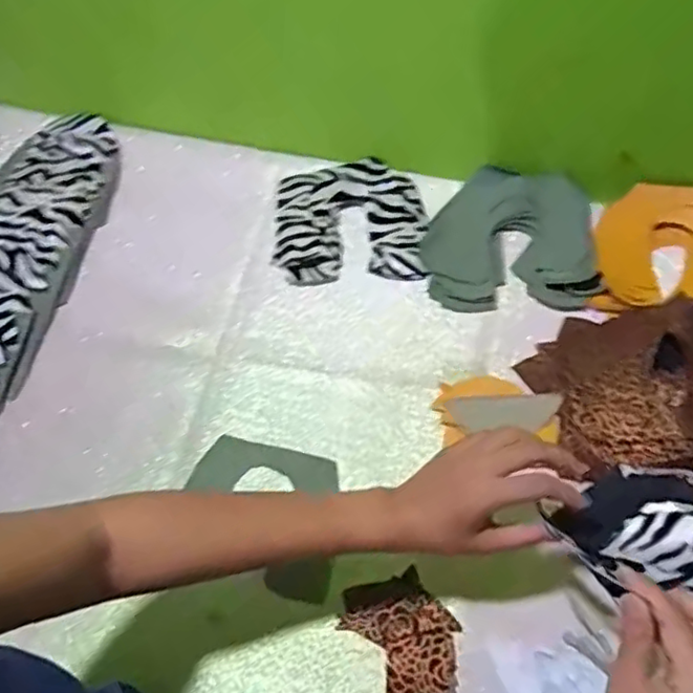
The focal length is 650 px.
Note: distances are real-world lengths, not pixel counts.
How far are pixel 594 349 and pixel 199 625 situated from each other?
17.50 inches

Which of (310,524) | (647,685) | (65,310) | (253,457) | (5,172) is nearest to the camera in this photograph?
(647,685)

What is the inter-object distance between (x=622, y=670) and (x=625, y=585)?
0.149 feet

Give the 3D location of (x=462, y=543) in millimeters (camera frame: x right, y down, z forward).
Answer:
(79, 133, 435)

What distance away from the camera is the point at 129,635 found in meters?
0.532

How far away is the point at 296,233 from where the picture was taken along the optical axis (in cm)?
72.0

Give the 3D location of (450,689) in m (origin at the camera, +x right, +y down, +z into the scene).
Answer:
(0.082, 0.272, 0.508)

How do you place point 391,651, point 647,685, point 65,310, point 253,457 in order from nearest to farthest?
point 647,685 → point 391,651 → point 253,457 → point 65,310

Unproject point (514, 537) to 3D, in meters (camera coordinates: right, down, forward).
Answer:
(0.115, 0.130, 0.439)

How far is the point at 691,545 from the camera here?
1.649 feet

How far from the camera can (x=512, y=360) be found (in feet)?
2.102

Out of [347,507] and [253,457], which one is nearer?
[347,507]

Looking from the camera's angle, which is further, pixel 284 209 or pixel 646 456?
pixel 284 209

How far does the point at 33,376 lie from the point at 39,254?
0.148m

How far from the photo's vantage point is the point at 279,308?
2.229 feet

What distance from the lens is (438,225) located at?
0.708 metres

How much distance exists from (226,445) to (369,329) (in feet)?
0.600

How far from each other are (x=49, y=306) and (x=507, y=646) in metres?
0.545

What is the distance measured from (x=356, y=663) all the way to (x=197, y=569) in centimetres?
19.0

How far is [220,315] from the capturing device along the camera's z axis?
0.683 metres

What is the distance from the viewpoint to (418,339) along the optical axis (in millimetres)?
656

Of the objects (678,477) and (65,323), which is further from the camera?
(65,323)

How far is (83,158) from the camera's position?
773 millimetres
